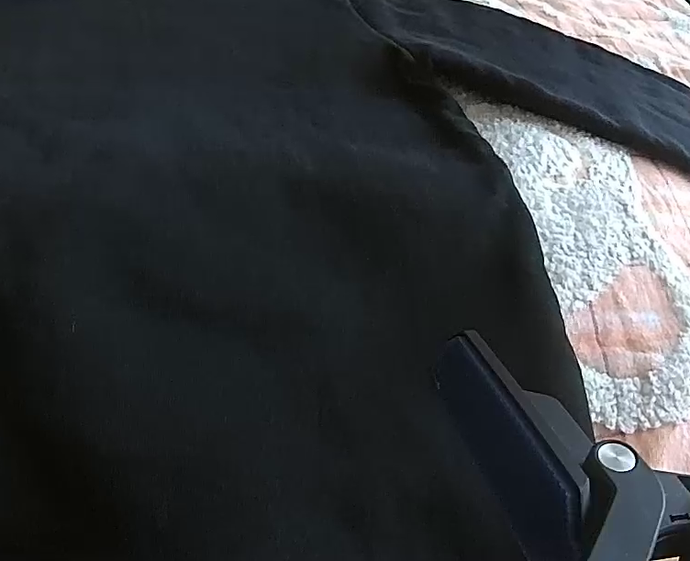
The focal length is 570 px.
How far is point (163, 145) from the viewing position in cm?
22.6

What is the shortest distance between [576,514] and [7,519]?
141 mm

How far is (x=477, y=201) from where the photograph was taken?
22.3cm

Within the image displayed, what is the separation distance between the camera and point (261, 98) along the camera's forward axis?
0.27 m

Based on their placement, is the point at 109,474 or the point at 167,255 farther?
the point at 167,255

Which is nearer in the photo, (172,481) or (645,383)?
(172,481)

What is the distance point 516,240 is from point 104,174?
0.539ft

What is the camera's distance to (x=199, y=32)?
302mm

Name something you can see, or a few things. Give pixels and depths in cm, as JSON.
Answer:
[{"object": "black sweater", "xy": [126, 240], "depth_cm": 18.6}]

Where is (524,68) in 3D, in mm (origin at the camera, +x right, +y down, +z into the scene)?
(117, -124, 322)

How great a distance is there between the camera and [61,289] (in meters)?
0.17

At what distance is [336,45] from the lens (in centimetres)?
30.7

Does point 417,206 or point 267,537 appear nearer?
point 267,537

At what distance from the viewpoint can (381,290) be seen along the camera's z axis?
0.20 meters

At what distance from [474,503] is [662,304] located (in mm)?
129

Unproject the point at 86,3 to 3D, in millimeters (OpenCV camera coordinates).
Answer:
(-162, -178, 303)

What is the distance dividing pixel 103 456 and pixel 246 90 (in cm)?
19.4

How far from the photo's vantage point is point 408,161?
0.787 feet
